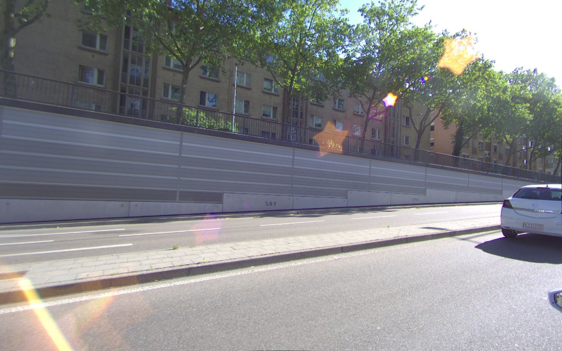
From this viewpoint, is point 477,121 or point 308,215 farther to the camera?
point 477,121

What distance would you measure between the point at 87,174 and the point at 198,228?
5.48 metres

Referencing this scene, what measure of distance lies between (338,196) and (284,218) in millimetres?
6438

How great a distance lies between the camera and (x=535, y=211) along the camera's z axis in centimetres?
635

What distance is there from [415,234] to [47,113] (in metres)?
12.9

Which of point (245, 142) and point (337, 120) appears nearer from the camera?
point (245, 142)

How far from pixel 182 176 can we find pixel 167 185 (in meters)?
0.72

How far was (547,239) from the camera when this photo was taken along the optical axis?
7.40m

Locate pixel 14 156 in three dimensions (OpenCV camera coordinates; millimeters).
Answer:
(-9475, -715, 10153)

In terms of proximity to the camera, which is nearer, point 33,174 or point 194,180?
point 33,174

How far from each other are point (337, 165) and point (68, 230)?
13499 mm

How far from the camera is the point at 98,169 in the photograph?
11.4 m

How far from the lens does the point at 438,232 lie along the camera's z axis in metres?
7.49

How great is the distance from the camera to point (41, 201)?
1046 cm

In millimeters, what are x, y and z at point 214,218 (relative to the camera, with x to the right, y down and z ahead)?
(-2991, 1682, 12509)

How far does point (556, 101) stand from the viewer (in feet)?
131

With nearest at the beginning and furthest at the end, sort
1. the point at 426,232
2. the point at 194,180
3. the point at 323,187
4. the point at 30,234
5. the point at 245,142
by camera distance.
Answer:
the point at 426,232 < the point at 30,234 < the point at 194,180 < the point at 245,142 < the point at 323,187

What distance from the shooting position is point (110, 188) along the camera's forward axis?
458 inches

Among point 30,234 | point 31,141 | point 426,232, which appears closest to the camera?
point 426,232

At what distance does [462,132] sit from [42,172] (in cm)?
4910

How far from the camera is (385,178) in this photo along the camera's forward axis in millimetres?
19935

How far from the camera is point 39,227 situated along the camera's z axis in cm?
976

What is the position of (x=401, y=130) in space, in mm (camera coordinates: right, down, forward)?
(17245, -6628, 41940)
